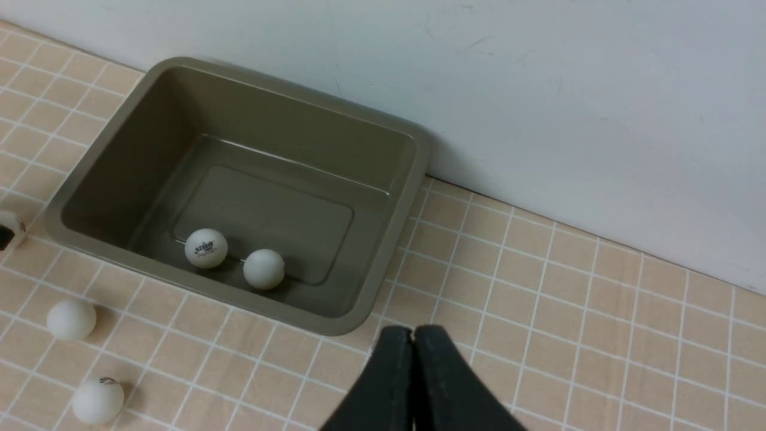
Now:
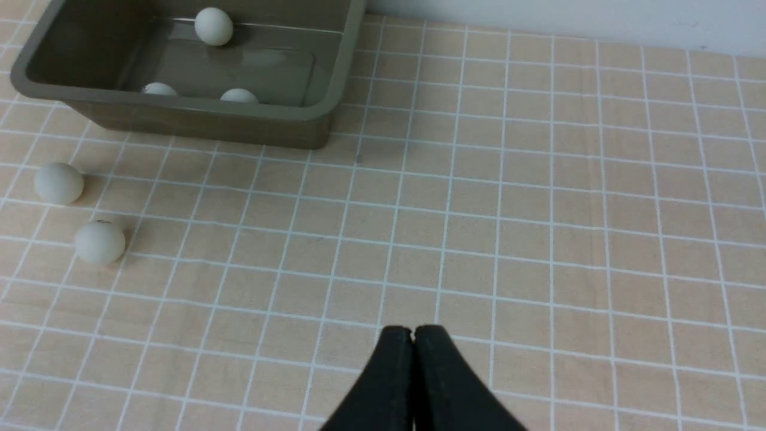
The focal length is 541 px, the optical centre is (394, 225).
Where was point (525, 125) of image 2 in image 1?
[551, 342]
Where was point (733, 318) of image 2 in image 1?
out of view
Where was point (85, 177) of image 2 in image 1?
[98, 311]
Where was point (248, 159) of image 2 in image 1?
[264, 322]
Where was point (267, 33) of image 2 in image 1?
[310, 175]
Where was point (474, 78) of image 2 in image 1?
[509, 273]
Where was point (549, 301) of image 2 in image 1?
out of view
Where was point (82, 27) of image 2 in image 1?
[125, 154]
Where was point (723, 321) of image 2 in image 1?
out of view
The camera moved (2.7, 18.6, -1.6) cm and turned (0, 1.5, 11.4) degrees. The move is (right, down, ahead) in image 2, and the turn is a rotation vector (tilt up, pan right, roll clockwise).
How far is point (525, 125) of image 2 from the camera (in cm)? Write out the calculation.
In image 1: (551, 342)
Lens distortion: small
With the camera's turn undone = (551, 342) rotated by (0, -1.5, -11.4) degrees = (556, 309)
Disparity in y = 309 − 125 = 184 px
Pixels from centre = 309 − 225 = 84 px
Depth = (focal length × move down − pixels from centre × move ahead) / disparity = (541 × 18.6 − 84 × (-1.6)) / 184 = (10062.6 − (-134.4)) / 184 = 10197 / 184 = 55.4 cm
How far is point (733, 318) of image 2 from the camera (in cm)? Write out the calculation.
In image 1: out of view, so can't triangulate
Depth by eye ≈ 45.5 cm
